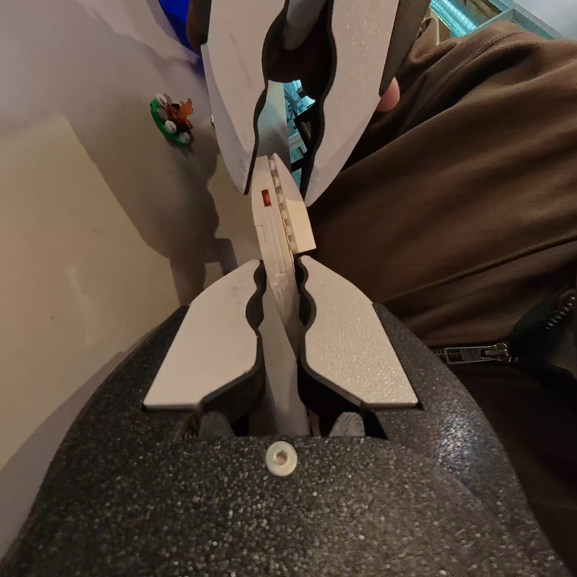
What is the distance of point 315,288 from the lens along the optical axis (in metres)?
0.103

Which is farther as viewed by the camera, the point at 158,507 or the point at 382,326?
the point at 382,326

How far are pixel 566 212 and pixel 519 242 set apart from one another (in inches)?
1.30

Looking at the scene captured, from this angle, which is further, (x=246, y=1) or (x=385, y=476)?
(x=246, y=1)

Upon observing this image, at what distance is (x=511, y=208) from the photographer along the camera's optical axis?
0.718 ft

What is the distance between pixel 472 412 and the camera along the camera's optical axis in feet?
0.208

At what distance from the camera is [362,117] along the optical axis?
11.3 centimetres

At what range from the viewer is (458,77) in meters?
0.235

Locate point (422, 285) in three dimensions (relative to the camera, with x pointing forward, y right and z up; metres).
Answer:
(0.242, 0.122, 0.004)

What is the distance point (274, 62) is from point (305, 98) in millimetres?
2957

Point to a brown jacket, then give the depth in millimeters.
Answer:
(461, 170), 240 millimeters

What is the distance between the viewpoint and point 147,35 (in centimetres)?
18.1

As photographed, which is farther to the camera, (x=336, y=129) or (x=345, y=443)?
(x=336, y=129)

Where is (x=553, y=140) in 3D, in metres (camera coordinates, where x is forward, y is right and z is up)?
(0.207, 0.208, 0.116)

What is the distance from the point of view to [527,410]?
17.9 cm

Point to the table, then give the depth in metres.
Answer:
(55, 238), 0.098 metres

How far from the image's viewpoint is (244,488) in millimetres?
47

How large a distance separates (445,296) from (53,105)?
0.922ft

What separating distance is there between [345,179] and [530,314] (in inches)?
8.45
